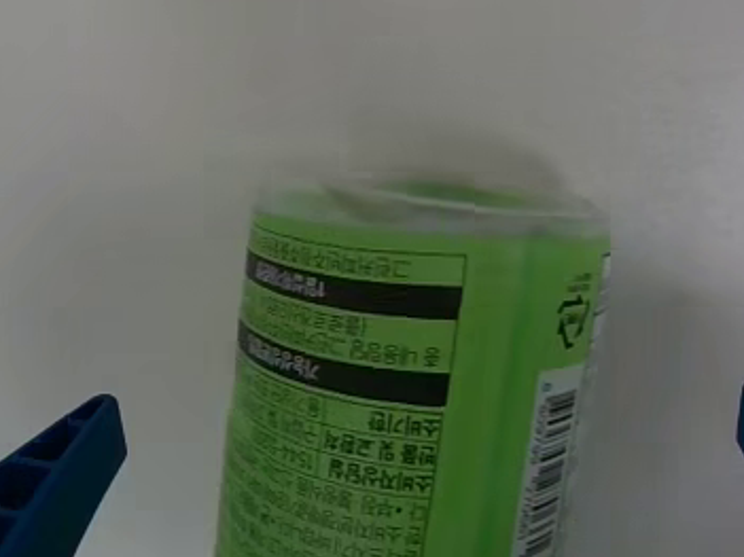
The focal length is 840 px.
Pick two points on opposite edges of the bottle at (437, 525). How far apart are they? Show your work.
Actual size ≈ 5.7 cm
Edges: (221, 503), (560, 539)
Size in pixels = √((560 − 221)² + (539 − 503)²) = 341 px
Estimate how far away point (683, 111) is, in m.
0.168
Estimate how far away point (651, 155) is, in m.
0.169
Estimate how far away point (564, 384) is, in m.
0.130
